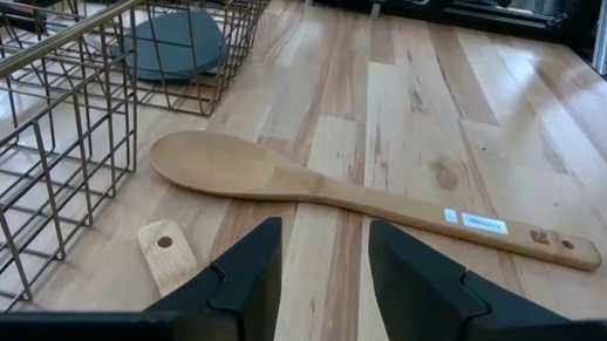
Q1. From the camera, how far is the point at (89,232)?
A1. 8.9 inches.

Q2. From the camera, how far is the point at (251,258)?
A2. 3.1 inches.

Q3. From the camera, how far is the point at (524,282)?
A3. 9.6 inches.

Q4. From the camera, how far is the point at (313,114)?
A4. 14.5 inches.

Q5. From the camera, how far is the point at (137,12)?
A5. 20.5 inches.

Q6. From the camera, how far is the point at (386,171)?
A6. 12.4 inches.

